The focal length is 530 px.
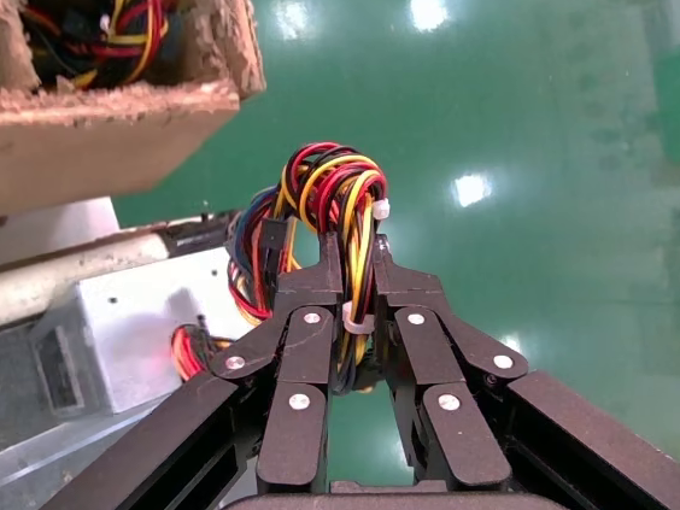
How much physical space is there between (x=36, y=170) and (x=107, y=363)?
10.7cm

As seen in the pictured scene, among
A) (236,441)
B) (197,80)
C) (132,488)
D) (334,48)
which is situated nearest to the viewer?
(132,488)

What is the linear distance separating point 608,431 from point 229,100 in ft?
0.75

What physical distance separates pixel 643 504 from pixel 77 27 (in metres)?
0.29

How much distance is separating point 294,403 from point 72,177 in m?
0.24

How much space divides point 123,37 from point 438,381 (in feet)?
0.75

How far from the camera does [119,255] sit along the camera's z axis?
1.042 feet

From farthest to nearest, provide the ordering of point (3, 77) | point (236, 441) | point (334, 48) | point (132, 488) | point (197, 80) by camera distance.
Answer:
point (334, 48)
point (197, 80)
point (3, 77)
point (236, 441)
point (132, 488)

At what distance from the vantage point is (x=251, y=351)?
0.10 m

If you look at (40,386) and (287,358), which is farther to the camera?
(40,386)

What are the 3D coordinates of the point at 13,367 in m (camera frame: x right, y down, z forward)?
(-0.212, 0.073, 0.332)

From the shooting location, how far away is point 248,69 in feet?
0.89

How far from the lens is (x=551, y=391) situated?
3.63 inches

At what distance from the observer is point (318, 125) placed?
57.73 inches

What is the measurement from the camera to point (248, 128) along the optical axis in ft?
4.33

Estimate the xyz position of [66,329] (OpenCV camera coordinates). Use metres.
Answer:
(-0.158, 0.043, 0.297)

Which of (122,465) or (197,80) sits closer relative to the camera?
(122,465)

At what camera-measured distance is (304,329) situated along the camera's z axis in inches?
4.26

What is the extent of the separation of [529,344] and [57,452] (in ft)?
6.57

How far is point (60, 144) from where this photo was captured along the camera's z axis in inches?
8.93

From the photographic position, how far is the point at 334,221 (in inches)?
6.00

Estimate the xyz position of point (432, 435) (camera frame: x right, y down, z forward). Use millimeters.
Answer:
(14, 28, 83)

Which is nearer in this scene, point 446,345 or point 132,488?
point 132,488
